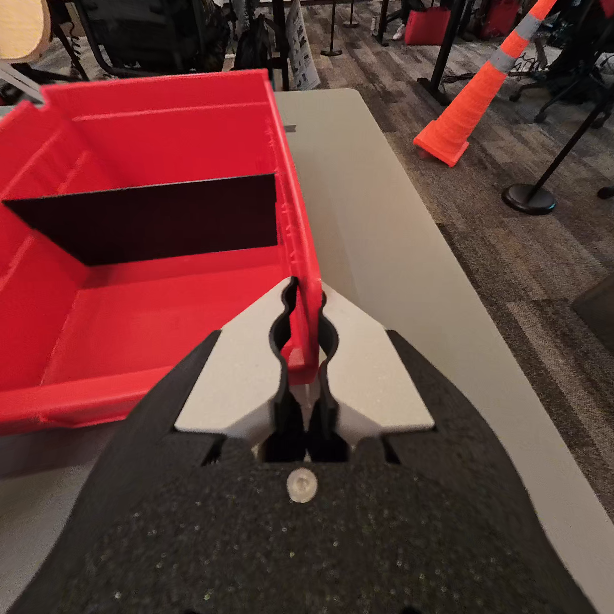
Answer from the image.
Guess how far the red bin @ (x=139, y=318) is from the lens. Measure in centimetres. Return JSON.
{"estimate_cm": 21.6}
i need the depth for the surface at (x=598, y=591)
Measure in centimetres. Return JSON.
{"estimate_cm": 12.4}
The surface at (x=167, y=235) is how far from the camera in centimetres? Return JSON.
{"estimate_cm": 22.9}
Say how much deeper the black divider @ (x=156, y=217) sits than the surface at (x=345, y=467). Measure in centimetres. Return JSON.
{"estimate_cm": 16.0}
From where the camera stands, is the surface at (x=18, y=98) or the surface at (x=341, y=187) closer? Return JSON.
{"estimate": "surface at (x=341, y=187)"}
